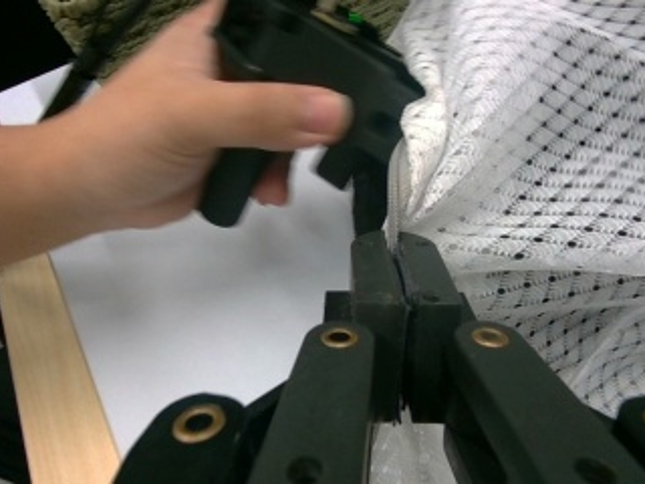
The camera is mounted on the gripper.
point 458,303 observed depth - 7.7 centimeters.
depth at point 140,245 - 29.5 centimeters.
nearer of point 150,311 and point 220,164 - Point 220,164.
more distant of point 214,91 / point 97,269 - Point 97,269.
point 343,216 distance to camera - 26.6 centimeters.
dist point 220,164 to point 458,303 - 14.3 centimeters.
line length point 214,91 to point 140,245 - 17.5 centimeters.
